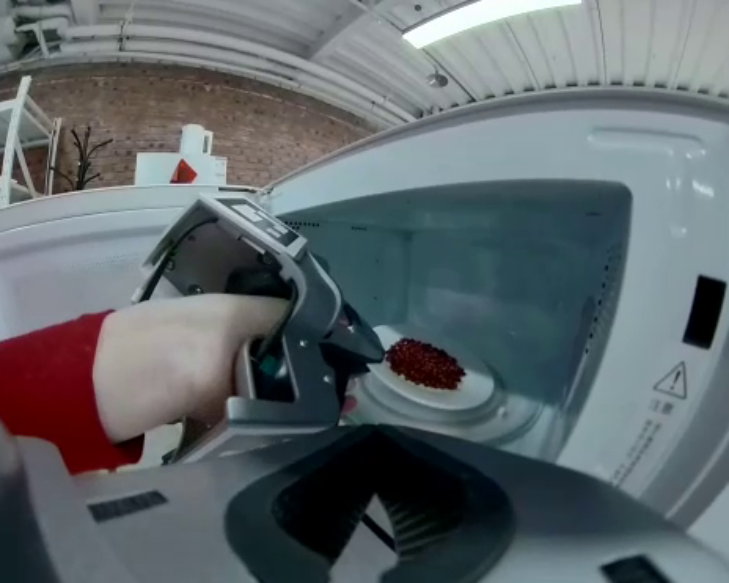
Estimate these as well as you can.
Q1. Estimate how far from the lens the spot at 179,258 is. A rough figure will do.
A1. 13 centimeters

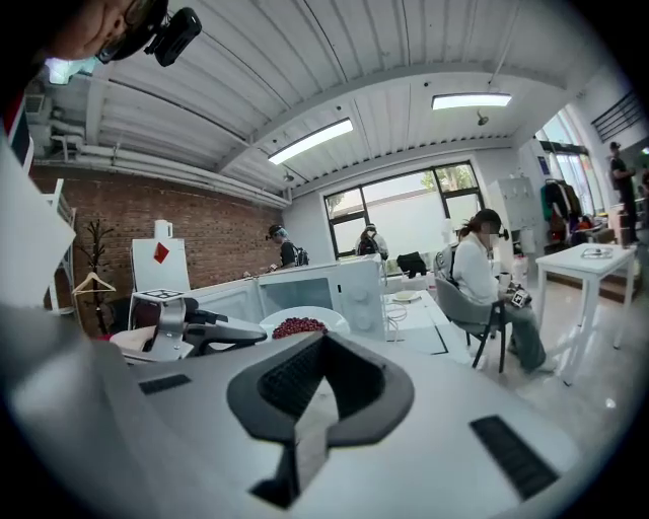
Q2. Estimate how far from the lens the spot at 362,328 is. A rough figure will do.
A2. 31 centimeters

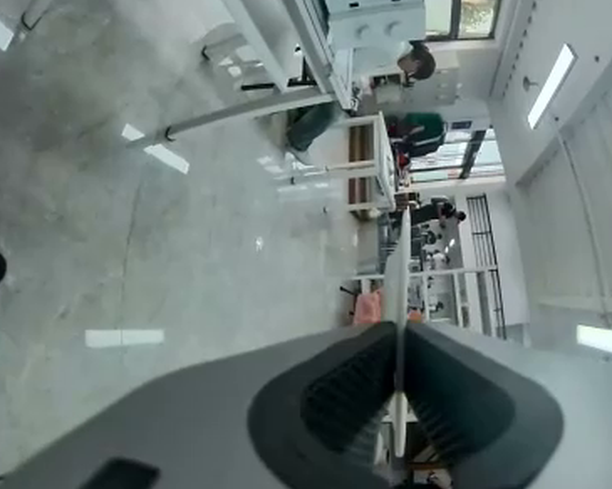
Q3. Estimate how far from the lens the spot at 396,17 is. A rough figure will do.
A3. 37 centimeters

